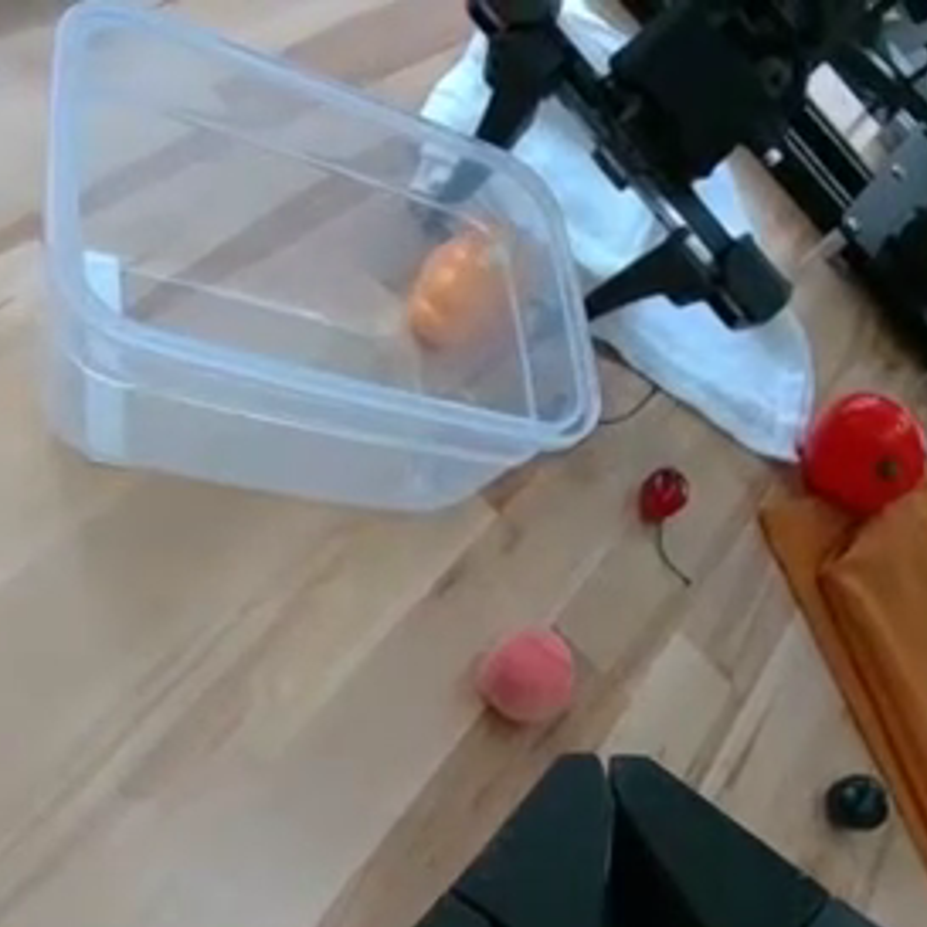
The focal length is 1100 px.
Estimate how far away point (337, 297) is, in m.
0.43
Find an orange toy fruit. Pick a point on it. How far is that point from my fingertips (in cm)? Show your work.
Where the fingertips would meet: at (625, 814), depth ≈ 11.0 cm
Orange toy fruit: at (460, 290), depth ≈ 41.7 cm
Ahead = object depth - fingertip depth = 41.7 - 11.0 = 30.7 cm
Right of the fingertips ≈ -3.4 cm
Down from the fingertips ≈ -14.5 cm
Total distance = √(ahead² + right² + down²) = √(30.7² + (-3.4)² + (-14.5)²) = 34.1 cm
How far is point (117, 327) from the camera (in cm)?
28.0
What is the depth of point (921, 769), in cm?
50.9
